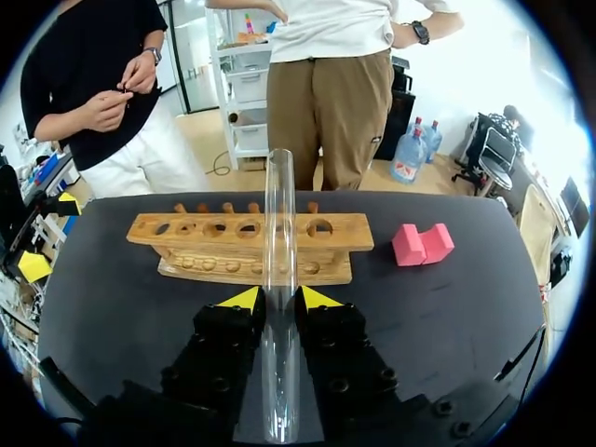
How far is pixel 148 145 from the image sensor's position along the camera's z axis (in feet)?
1.49

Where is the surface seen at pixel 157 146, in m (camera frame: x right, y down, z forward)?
(-0.393, -0.217, 0.481)

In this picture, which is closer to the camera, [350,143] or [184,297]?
[184,297]

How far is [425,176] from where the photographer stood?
1.45 m

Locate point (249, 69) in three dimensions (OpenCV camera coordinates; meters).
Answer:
(-0.253, -1.002, 1.037)

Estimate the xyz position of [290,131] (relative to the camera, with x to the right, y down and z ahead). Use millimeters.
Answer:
(11, -258, 555)

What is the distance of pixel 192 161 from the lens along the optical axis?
0.63 metres

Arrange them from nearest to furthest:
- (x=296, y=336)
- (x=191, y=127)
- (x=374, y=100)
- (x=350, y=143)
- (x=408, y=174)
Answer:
1. (x=296, y=336)
2. (x=374, y=100)
3. (x=350, y=143)
4. (x=408, y=174)
5. (x=191, y=127)

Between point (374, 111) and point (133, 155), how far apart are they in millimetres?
699

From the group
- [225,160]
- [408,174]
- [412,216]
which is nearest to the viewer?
[412,216]

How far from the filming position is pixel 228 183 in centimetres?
150.0

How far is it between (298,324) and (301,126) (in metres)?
0.55

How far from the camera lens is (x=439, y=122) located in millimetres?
1414

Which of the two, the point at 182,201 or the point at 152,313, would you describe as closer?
the point at 152,313

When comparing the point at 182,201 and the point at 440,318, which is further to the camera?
the point at 182,201

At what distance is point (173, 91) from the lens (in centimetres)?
253.3

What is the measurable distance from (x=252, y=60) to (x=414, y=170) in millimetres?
1596

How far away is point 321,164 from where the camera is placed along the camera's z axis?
1.54 metres

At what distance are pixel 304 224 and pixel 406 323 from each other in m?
0.17

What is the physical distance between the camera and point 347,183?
646mm

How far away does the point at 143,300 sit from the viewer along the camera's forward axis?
0.627ft

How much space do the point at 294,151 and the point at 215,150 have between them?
4.979 feet

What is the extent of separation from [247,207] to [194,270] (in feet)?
0.40
